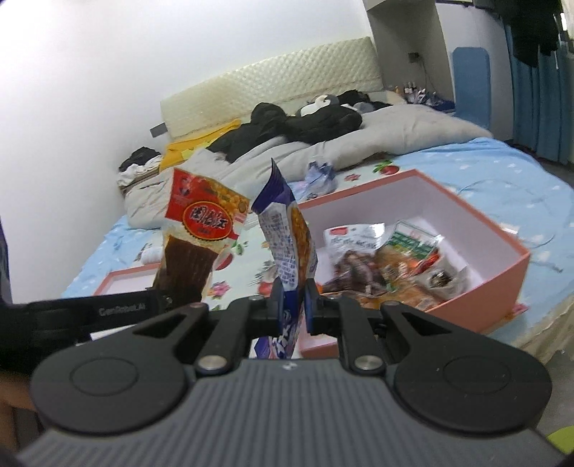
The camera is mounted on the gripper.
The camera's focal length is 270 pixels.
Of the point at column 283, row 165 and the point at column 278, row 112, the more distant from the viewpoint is the point at column 278, row 112.
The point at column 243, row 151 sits one hundred eleven centimetres from the camera.
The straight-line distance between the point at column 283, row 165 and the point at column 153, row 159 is one hundred sixty-five centimetres.
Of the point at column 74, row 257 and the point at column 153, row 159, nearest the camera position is the point at column 74, row 257.
